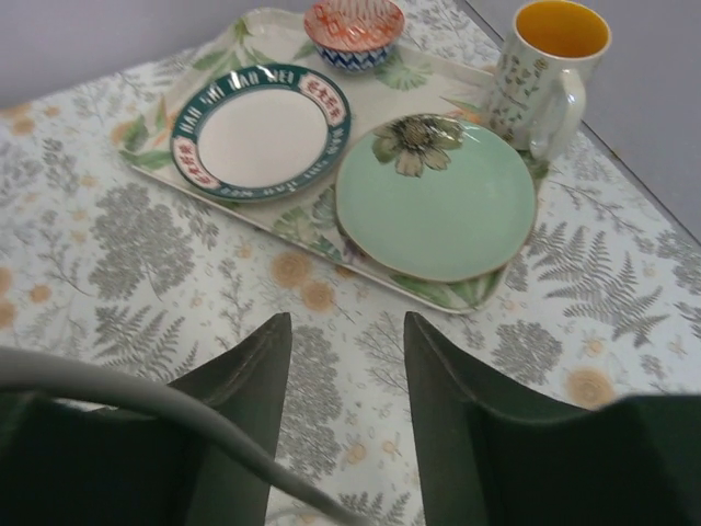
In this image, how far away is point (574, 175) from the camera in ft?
1.52

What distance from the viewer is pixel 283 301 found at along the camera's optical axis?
0.41 metres

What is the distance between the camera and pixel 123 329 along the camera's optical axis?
15.87 inches

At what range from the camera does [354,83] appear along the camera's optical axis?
1.726 feet

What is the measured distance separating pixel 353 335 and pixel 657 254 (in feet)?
1.01

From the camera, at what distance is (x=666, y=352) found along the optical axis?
373mm

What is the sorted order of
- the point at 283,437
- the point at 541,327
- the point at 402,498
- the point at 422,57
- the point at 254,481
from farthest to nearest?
the point at 422,57, the point at 541,327, the point at 283,437, the point at 402,498, the point at 254,481

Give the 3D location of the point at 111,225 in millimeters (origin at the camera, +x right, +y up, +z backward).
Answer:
(-256, 46, -457)

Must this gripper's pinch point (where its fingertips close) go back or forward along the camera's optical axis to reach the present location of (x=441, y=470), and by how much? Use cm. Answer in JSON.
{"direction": "back", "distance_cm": 6.1}

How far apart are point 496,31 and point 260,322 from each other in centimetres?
51.1

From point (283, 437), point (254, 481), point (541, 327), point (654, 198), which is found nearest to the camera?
point (254, 481)

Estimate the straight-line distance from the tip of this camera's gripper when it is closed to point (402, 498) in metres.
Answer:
0.24

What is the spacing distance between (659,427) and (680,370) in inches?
16.91

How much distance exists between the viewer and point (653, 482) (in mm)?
32

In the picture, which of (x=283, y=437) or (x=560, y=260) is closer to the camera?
(x=283, y=437)

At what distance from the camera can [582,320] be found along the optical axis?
1.278 feet

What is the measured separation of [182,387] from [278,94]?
19.24 inches

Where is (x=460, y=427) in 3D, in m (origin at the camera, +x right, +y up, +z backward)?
(0.019, -0.028, -0.074)

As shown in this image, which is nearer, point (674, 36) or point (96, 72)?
point (674, 36)

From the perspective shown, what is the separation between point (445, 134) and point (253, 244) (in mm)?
237

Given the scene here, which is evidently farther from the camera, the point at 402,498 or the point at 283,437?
the point at 283,437

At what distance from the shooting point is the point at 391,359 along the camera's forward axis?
14.96 inches

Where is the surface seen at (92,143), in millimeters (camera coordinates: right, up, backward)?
(-311, 150, -513)

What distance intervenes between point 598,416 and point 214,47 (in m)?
0.64

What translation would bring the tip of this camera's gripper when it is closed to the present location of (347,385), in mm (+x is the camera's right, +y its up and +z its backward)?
(-1, -82, -222)

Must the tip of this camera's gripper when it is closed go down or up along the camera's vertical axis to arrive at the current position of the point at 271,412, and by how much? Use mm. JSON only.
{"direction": "down", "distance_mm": 19}

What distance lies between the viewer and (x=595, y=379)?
0.36m
